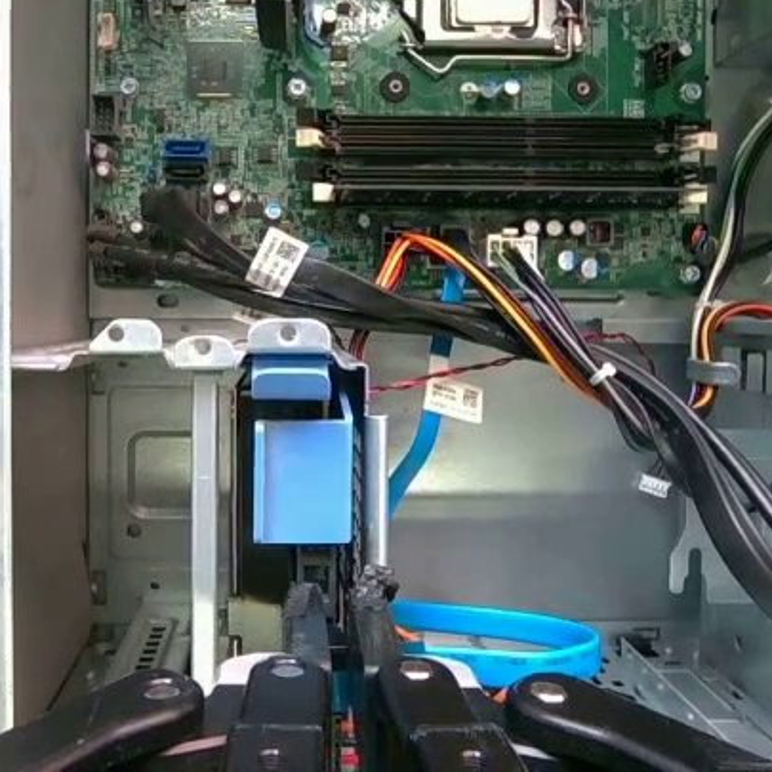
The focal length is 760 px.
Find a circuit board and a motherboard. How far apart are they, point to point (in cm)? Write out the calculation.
Circuit board: pixel (183, 71), depth ≈ 29.6 cm
Motherboard: pixel (357, 48), depth ≈ 29.7 cm
Offset across the image ≈ 6.9 cm
Depth offset = 29.7 - 29.6 = 0.1 cm
Straight-line distance = sqrt(offset across the image^2 + depth offset^2) = sqrt(6.9^2 + 0.1^2) = 6.9 cm
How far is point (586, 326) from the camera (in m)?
0.307
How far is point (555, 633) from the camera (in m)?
0.183
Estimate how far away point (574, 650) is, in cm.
16.9
